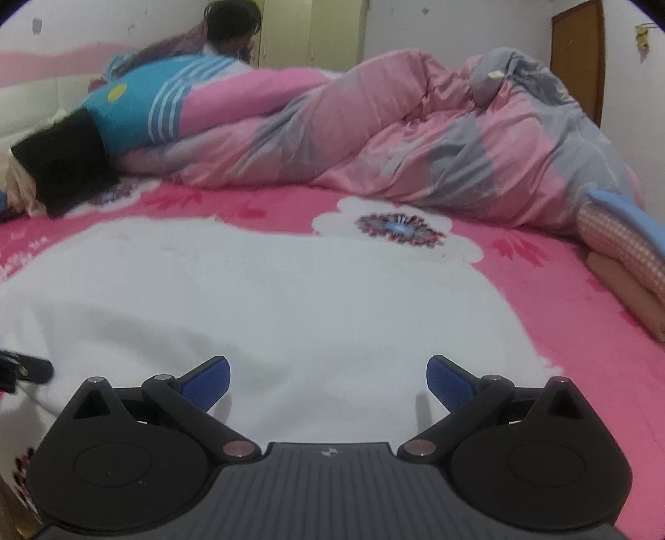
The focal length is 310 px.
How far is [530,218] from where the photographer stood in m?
0.482

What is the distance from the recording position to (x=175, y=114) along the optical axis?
51.5 centimetres

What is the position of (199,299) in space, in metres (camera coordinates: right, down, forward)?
(-0.097, 0.011, 0.218)

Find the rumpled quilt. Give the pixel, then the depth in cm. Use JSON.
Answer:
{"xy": [415, 137], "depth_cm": 51.9}

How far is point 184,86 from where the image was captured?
0.527 metres

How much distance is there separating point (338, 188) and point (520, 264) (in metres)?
0.348

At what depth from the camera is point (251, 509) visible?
4.0 cm

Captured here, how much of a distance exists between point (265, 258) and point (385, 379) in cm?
17.4

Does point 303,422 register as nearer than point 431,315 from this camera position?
Yes

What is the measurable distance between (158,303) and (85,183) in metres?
0.595

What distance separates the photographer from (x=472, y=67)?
1.844 ft

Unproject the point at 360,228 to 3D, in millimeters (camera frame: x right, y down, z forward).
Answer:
(44, -80, 434)

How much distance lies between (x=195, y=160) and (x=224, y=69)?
0.344 m

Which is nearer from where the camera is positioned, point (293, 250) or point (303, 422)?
point (303, 422)

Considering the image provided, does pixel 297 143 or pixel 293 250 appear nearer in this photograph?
pixel 293 250

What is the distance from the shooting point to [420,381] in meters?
0.170

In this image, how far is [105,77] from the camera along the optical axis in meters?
0.846

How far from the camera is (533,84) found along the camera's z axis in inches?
19.99
